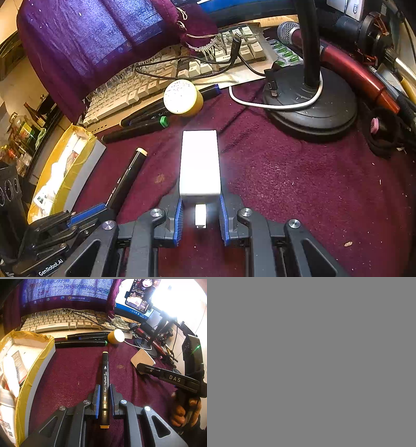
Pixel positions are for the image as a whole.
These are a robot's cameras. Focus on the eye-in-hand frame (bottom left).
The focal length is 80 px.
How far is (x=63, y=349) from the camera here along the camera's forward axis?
16.2cm

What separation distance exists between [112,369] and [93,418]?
11.3cm

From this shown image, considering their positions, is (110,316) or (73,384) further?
(110,316)

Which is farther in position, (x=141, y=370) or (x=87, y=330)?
(x=87, y=330)

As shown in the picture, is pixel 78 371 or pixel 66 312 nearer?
pixel 78 371

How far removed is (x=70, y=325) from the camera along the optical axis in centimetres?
19.3

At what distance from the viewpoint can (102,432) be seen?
0.086 metres

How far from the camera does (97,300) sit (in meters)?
0.231

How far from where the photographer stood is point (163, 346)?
303 millimetres

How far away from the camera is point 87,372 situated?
5.70 inches

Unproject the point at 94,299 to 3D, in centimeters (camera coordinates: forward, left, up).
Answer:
(22.5, 3.6, 25.8)

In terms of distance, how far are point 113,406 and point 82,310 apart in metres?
0.325

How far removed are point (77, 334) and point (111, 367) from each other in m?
0.121

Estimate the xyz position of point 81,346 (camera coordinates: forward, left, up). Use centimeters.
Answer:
(18.2, 5.3, 4.7)

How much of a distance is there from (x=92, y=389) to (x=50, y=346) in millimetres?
108

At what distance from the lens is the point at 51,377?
0.380 ft

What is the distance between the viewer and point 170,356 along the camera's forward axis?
260 millimetres
